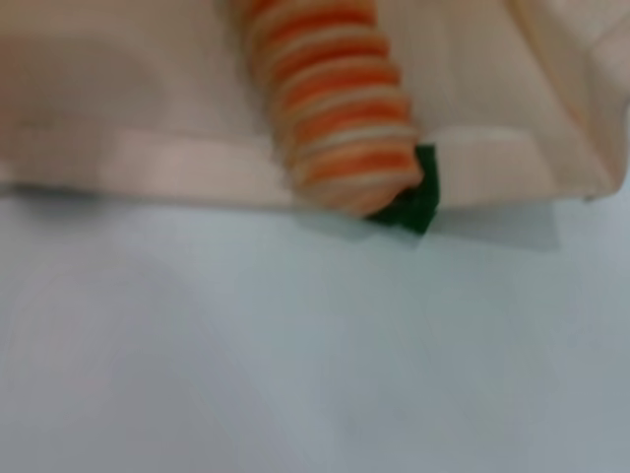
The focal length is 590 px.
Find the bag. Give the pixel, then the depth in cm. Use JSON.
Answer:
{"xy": [128, 108], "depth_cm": 25.3}

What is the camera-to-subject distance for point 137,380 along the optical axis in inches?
8.94

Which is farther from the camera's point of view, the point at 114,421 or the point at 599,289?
the point at 599,289

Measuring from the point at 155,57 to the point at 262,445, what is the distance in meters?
0.169

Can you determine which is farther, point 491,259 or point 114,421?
point 491,259

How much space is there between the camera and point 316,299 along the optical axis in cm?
25.7

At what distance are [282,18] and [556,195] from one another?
15.4cm

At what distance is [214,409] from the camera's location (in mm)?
231

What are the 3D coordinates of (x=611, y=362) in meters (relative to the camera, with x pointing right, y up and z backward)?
(0.136, -0.058, -0.283)

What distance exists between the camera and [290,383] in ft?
0.793

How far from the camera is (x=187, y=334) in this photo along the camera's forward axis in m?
0.238

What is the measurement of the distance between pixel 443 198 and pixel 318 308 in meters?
0.079

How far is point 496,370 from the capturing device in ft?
0.876

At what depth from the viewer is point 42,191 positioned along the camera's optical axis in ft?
0.793

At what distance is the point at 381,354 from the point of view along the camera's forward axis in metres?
0.256

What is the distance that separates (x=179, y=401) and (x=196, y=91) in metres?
0.132

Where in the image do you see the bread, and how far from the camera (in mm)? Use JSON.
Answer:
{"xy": [336, 119], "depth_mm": 242}

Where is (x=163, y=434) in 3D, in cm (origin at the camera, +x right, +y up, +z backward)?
(-5.9, -7.3, -22.3)
